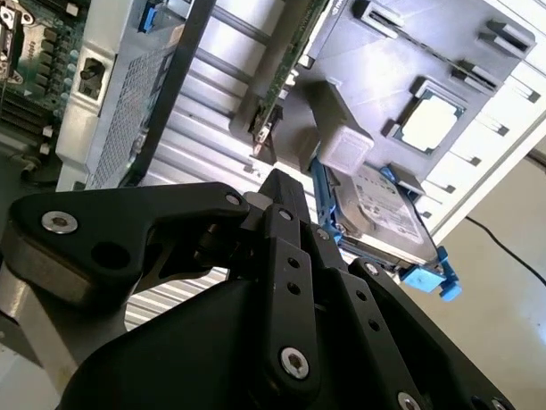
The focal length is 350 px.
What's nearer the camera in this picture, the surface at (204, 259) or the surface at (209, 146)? surface at (204, 259)
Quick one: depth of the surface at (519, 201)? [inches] 57.4
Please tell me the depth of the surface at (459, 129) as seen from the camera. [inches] 14.1
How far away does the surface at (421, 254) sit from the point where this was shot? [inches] 10.7
